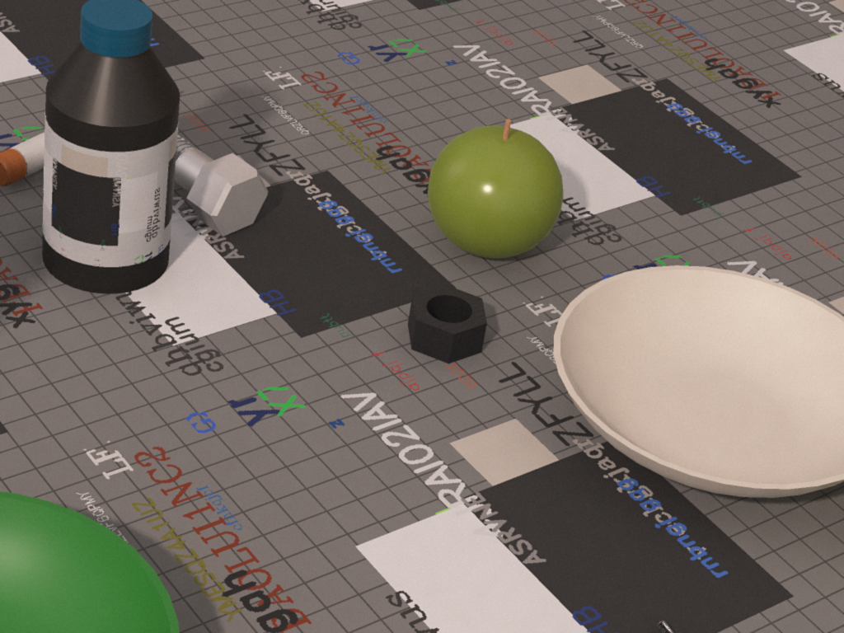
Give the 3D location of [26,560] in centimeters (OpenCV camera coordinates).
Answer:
(-14.6, 9.0, 74.5)

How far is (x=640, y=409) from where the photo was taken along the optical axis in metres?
0.887

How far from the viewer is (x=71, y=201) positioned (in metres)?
0.884

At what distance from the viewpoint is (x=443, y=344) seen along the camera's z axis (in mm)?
897

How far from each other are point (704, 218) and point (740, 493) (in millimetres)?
240

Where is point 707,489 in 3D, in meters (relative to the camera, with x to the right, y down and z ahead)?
(0.116, 0.070, 0.823)

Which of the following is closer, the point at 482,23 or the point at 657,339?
the point at 657,339

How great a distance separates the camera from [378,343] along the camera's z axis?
0.907 metres

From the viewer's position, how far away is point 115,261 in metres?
0.900

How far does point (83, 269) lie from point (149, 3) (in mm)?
273

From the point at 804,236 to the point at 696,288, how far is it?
118mm

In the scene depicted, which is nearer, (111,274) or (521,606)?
(521,606)

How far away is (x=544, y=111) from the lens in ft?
3.577

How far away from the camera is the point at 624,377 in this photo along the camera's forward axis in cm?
90.2

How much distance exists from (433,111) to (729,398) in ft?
0.858

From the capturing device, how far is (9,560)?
0.745 metres

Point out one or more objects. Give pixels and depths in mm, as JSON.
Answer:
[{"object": "bolt", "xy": [219, 188], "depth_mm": 941}, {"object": "bottle", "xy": [110, 155], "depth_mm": 866}]

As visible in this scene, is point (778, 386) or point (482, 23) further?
point (482, 23)
